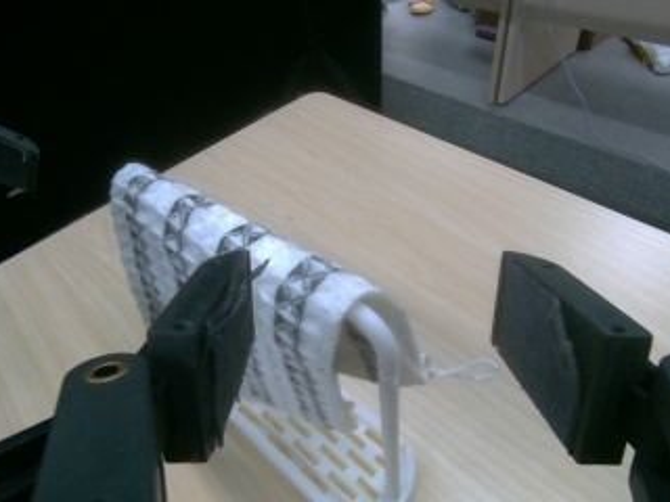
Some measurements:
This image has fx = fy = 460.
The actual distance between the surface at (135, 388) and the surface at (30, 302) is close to 44.9 centimeters.
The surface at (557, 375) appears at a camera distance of 7.9 centimeters.
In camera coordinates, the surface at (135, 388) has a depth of 6.1 centimeters.
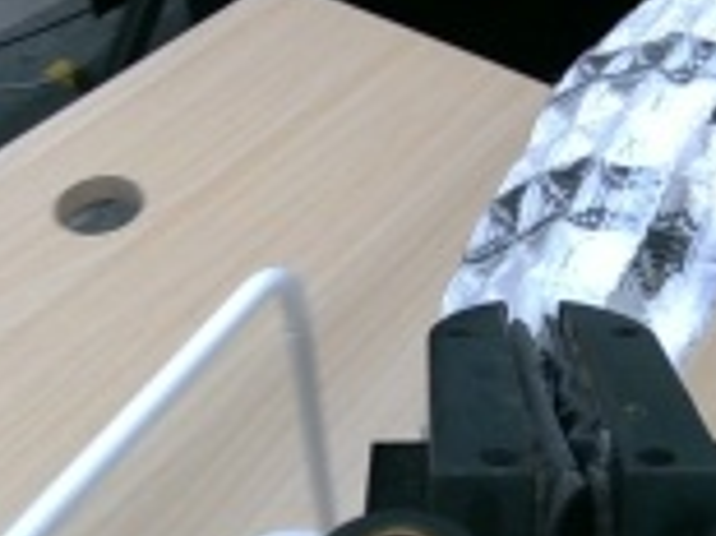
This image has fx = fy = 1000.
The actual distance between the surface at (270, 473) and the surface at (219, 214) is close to 17.5 centimeters.
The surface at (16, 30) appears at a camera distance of 188.0 centimeters.
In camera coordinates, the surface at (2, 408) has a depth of 48.0 centimeters.
